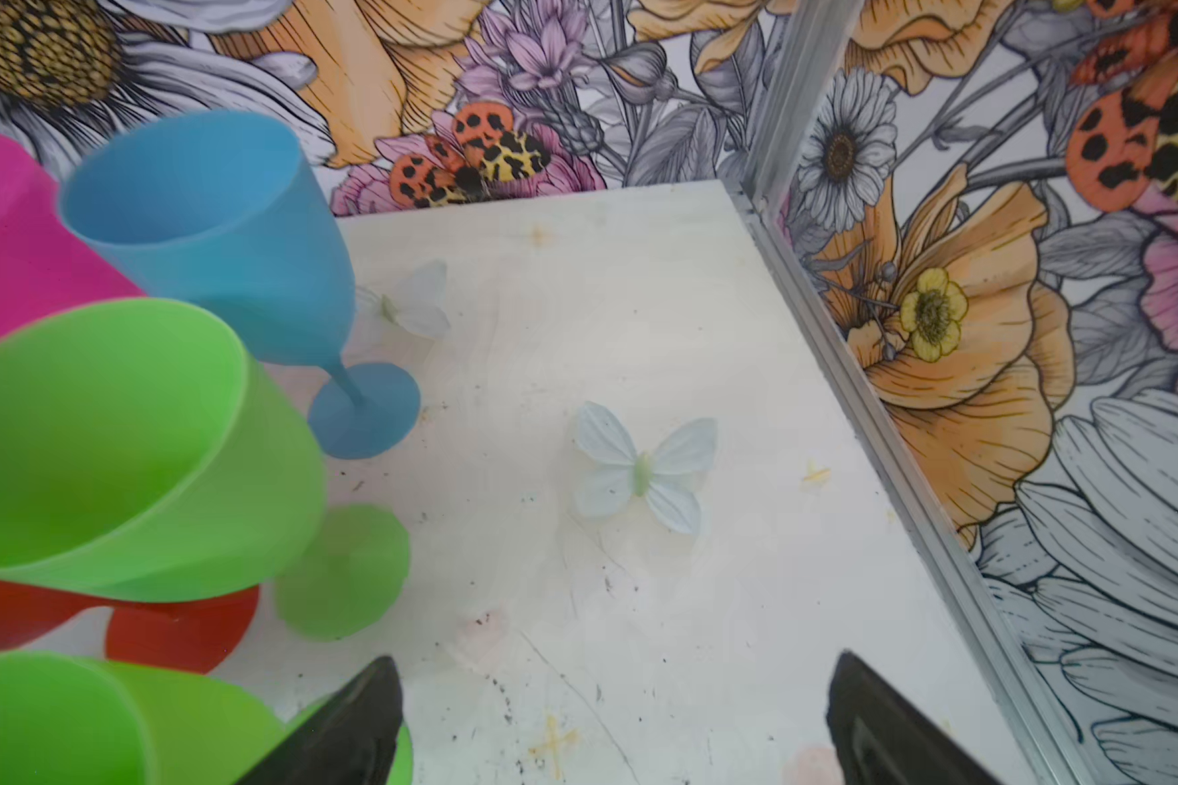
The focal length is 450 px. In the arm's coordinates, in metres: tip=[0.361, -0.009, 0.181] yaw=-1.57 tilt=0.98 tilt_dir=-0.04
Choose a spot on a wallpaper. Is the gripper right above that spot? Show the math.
Wallpaper: at (1025, 215)
Where the gripper would land: (593, 691)
Error right in the picture ≈ 0.259 m
Error up in the picture ≈ 0.235 m
Picture right, in the arm's axes = (cos(yaw), sin(yaw)) = (cos(-1.57), sin(-1.57)) = (0.001, -1.000)
Picture up, in the arm's axes = (-sin(yaw), cos(yaw)) = (1.000, 0.001)
Move = error right × picture right + error up × picture up = 0.259 × (0.001, -1.000) + 0.235 × (1.000, 0.001) = (0.235, -0.259) m
New position = tip + move = (0.361, -0.009) + (0.235, -0.259) = (0.596, -0.268) m
Distance to move = √(0.235² + (-0.259)²) = 0.350 m
Lined up (within 0.02 m)? 0.350 ≥ 0.02, so no
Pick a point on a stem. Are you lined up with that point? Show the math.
Stem: at (1039, 168)
Where the gripper would land: (593, 691)
Error right in the picture ≈ 0.255 m
Error up in the picture ≈ 0.248 m
Picture right, in the arm's axes = (cos(yaw), sin(yaw)) = (cos(-1.57), sin(-1.57)) = (0.001, -1.000)
Picture up, in the arm's axes = (-sin(yaw), cos(yaw)) = (1.000, 0.001)
Move = error right × picture right + error up × picture up = 0.255 × (0.001, -1.000) + 0.248 × (1.000, 0.001) = (0.248, -0.255) m
New position = tip + move = (0.361, -0.009) + (0.248, -0.255) = (0.609, -0.264) m
Distance to move = √(0.248² + (-0.255)²) = 0.356 m
Lined up (within 0.02 m)? 0.356 ≥ 0.02, so no
